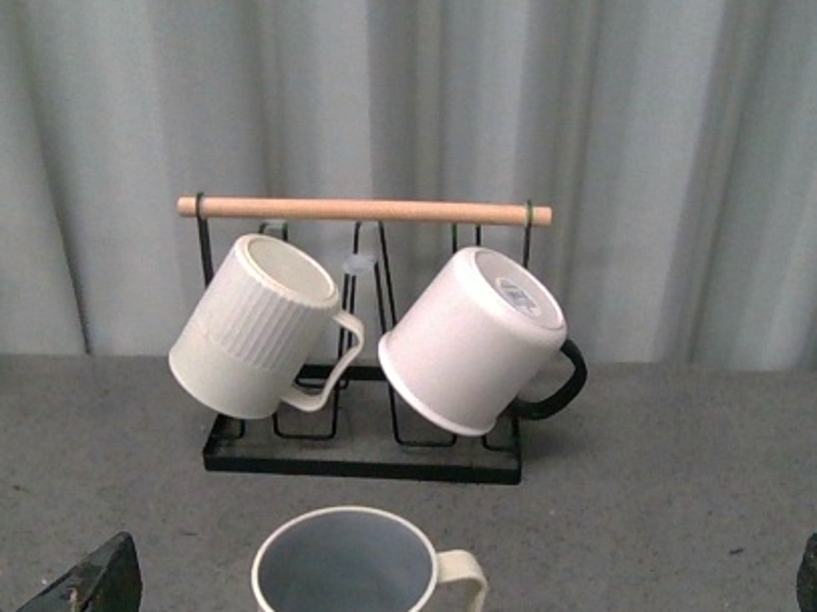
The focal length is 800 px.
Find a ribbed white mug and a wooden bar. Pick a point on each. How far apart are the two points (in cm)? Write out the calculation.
Ribbed white mug: at (260, 331), depth ≈ 49.4 cm
Wooden bar: at (369, 210), depth ≈ 53.9 cm
Offset across the image ≈ 10.6 cm
Depth offset = 53.9 - 49.4 = 4.5 cm
Straight-line distance = √(offset across the image² + depth offset²) = √(10.6² + 4.5²) = 11.5 cm
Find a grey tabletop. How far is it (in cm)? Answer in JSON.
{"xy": [669, 488], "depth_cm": 55.6}
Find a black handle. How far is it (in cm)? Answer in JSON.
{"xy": [558, 395], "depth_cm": 53.4}
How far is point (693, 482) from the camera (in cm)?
56.3
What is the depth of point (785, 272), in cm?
66.5
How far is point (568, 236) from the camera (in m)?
0.69
